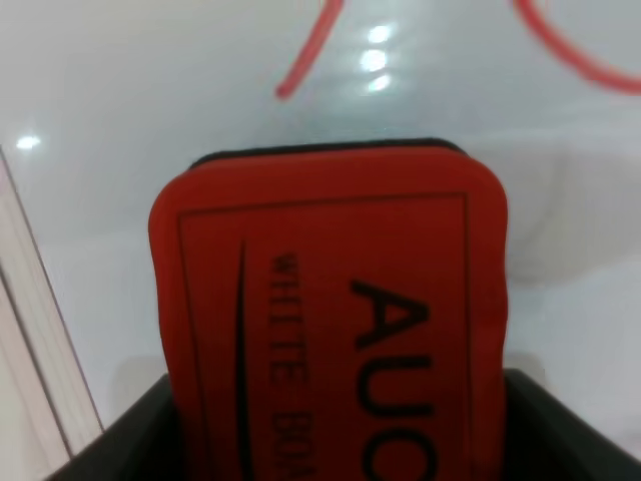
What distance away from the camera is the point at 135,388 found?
14.7 cm

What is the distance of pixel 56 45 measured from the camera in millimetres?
127

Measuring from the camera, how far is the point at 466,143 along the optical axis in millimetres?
137

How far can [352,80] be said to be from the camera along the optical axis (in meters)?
0.132

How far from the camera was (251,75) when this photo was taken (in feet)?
0.425

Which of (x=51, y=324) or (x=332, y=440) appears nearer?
(x=332, y=440)

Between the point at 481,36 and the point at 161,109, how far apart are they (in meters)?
0.069

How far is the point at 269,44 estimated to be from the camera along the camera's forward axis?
12.7 cm

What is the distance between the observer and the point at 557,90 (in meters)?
0.132

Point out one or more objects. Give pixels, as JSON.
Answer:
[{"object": "eraser", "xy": [331, 312]}]

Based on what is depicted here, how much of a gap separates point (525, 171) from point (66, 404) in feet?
0.398

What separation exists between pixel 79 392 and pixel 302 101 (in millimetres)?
87

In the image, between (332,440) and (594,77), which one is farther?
(594,77)

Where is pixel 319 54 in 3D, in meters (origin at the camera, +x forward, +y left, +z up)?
(0.131, 0.000, 0.039)

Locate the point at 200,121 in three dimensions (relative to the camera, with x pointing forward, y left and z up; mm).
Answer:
(132, 26, 25)

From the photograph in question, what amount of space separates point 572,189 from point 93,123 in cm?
10.7

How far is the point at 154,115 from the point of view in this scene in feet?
0.431
